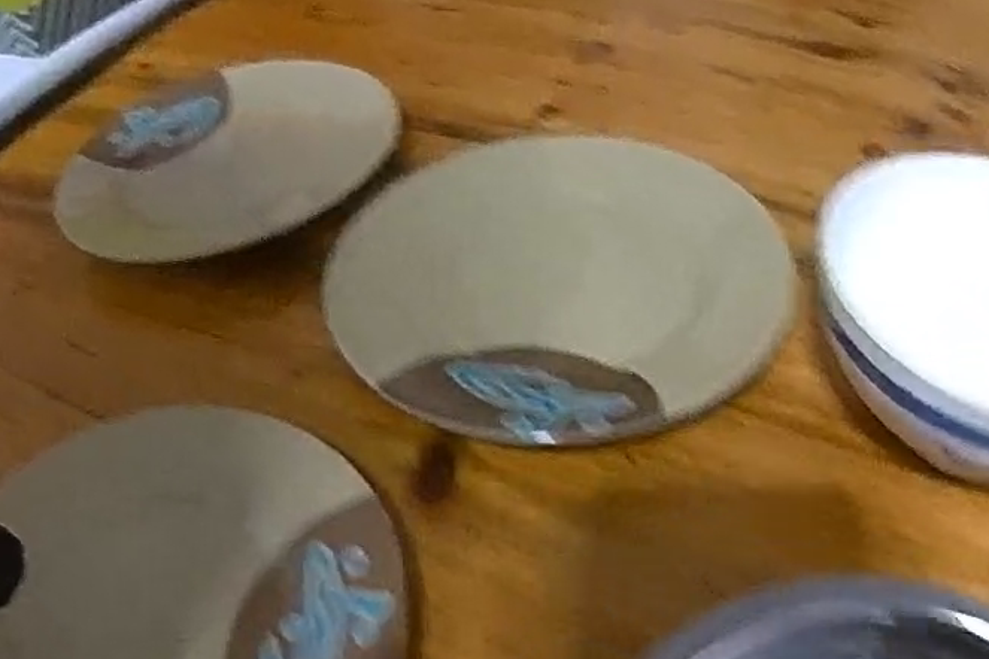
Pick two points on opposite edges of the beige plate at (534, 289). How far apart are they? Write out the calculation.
Physical span ≈ 15.0 cm
Edge pixels: (324, 291), (794, 291)
Span in pixels = 794 − 324 = 470 px
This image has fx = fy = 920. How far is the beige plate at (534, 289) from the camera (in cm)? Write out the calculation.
Depth = focal length × physical span / span in pixels = 920 × 15.0 / 470 = 29.4 cm
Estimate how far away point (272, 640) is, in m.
0.227
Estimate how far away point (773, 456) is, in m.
0.259
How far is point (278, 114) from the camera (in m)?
0.387
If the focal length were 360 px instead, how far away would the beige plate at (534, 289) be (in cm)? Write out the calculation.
Depth = focal length × physical span / span in pixels = 360 × 15.0 / 470 = 11.5 cm
